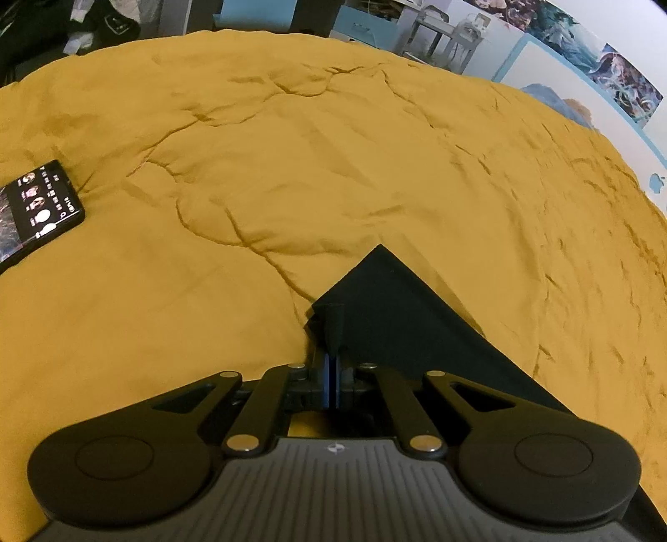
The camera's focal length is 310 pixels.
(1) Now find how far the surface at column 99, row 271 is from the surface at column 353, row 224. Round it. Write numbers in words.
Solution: sixteen centimetres
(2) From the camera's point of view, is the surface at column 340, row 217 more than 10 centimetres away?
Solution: yes
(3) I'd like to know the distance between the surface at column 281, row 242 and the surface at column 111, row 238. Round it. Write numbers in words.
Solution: eleven centimetres
